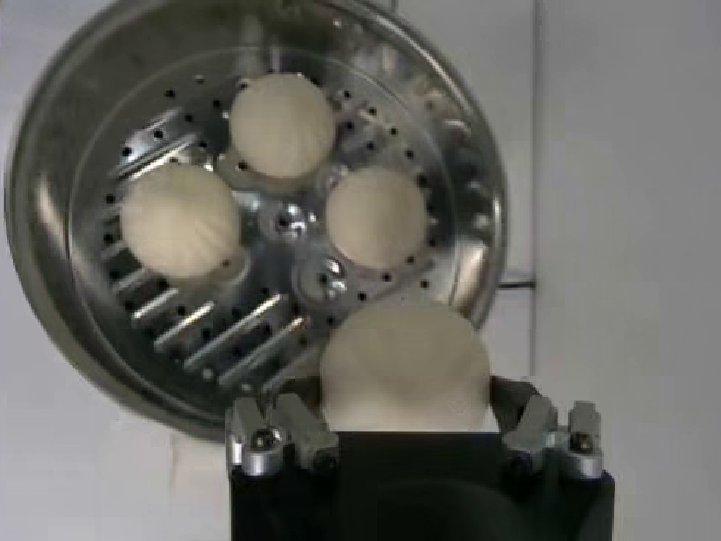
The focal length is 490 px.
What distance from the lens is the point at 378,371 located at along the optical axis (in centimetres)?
21.7

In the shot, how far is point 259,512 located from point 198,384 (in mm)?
222

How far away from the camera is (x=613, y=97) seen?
491 millimetres

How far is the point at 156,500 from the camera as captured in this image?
1.459 feet

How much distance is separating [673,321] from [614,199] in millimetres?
142

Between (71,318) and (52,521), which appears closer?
(71,318)

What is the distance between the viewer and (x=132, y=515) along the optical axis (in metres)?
0.439

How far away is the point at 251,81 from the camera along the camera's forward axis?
384 millimetres

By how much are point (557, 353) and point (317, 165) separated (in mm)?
328

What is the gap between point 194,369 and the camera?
0.337 metres

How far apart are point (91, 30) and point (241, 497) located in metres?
0.284

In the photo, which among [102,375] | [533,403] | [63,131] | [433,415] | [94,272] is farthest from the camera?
[94,272]

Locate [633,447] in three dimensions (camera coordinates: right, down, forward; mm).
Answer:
(227, 147, 389)

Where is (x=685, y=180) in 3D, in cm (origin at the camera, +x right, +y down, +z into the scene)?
(26.5, -7.4, 38.3)

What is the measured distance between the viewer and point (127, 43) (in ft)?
1.035

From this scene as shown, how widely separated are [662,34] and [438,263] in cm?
30.8

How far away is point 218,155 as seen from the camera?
36.8 centimetres

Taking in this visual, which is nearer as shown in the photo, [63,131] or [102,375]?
[102,375]

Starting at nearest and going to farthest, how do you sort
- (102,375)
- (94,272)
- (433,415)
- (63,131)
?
(433,415) < (102,375) < (63,131) < (94,272)

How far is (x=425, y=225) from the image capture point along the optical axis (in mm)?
358

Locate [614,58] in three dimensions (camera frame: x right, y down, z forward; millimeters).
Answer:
(267, -223, 498)

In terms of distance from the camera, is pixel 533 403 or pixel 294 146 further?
pixel 294 146

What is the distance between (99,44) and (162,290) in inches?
6.12
